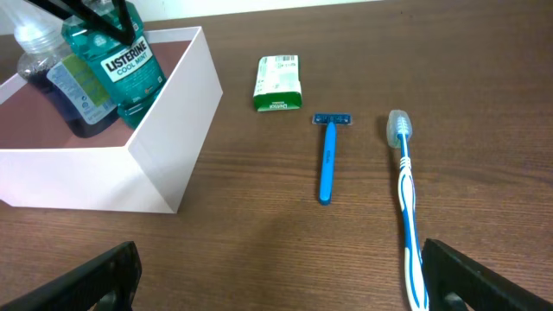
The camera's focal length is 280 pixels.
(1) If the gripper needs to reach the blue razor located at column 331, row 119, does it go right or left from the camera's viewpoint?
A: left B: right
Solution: B
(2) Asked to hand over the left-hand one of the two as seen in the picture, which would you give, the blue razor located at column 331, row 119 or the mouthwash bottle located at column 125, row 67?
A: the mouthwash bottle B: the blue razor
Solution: A
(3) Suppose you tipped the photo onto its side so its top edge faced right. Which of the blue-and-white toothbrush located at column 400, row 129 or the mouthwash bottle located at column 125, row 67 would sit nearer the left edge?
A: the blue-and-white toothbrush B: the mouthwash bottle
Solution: A
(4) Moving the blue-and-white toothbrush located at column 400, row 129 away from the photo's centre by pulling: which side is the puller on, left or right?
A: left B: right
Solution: B
